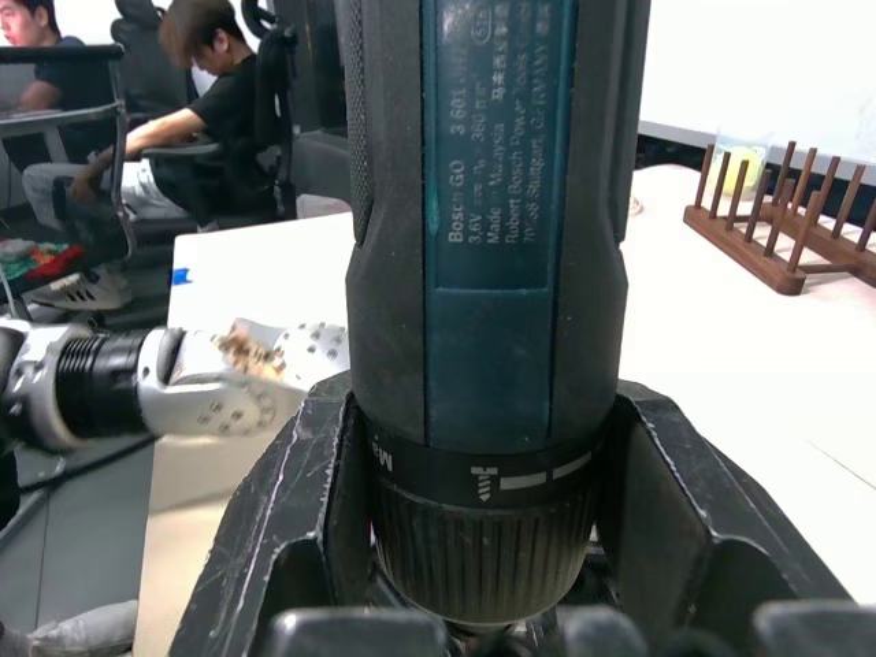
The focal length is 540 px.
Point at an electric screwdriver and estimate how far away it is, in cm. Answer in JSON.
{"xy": [494, 108], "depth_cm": 5.8}
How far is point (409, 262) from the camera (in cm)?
6.2
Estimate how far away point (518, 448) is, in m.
0.067
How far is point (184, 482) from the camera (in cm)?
32.1
